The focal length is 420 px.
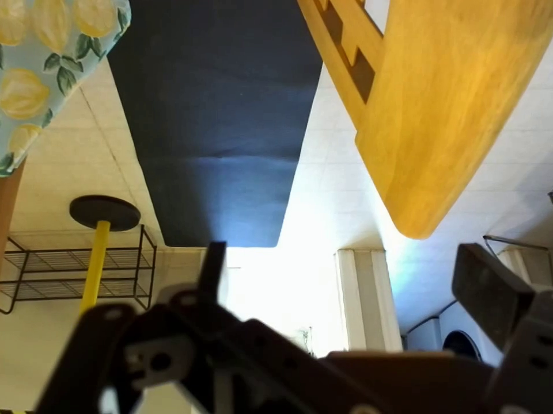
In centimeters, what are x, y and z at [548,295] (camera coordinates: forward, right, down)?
(11.9, 7.5, 2.4)

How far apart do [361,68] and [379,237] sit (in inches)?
94.28

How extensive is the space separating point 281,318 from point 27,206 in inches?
76.80

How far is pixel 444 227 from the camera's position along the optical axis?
247.7 cm

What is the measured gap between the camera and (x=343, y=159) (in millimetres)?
1907

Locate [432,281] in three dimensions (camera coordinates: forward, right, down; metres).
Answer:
(3.227, 1.175, 0.564)

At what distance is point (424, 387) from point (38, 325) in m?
2.936

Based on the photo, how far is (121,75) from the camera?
1436mm

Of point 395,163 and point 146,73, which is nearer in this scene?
point 395,163

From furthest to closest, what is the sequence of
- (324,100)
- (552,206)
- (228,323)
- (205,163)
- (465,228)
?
(465,228)
(552,206)
(205,163)
(324,100)
(228,323)

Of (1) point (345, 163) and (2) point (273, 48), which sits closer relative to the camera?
(2) point (273, 48)

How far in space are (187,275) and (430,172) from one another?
8.365 ft

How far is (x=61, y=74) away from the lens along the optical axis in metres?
0.649

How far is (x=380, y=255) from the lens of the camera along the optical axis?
285.1cm

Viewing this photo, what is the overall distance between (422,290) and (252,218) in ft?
5.831

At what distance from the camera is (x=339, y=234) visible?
8.446 ft

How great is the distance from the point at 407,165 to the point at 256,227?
2196 mm

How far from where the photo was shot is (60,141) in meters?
1.747

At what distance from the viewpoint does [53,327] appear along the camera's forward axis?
2.530 m

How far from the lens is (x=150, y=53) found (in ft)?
4.459

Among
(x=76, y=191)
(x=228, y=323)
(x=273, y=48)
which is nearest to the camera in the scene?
(x=228, y=323)

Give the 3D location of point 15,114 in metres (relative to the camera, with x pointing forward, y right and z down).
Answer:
(0.566, -0.356, -0.127)

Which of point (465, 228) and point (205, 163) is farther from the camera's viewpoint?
point (465, 228)
